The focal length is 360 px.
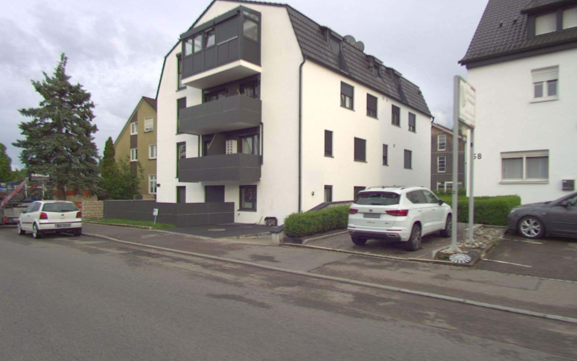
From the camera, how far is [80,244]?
12.7 meters

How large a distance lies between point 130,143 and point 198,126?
20.9 m

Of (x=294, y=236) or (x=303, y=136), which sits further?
(x=303, y=136)

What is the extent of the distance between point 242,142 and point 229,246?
10.0 m

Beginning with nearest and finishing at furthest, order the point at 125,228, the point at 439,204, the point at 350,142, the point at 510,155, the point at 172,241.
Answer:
the point at 439,204
the point at 172,241
the point at 510,155
the point at 125,228
the point at 350,142

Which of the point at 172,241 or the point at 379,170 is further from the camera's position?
the point at 379,170

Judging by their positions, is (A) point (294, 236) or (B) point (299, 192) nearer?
(A) point (294, 236)

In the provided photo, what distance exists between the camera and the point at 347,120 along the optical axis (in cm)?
2047

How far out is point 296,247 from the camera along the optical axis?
10.6m

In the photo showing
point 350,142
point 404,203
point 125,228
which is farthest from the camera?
point 350,142

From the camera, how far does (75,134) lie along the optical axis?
2983 cm

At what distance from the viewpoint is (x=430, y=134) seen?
30783 mm

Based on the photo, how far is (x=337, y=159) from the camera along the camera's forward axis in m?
19.6

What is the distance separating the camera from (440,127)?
49.0 metres

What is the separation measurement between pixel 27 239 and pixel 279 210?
34.6ft

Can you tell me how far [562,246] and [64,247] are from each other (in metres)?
14.1

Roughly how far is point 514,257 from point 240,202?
14.2m

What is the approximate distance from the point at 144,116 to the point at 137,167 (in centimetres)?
503

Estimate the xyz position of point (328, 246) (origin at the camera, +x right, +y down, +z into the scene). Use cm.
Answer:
(111, 178, 1011)

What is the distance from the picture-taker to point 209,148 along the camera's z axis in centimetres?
1961

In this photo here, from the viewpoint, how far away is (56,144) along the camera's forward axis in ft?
88.3

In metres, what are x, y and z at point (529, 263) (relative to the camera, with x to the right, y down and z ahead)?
(4.92, 1.65, 7.44)

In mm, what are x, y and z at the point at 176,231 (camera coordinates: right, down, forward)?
(-4915, 2164, 15864)
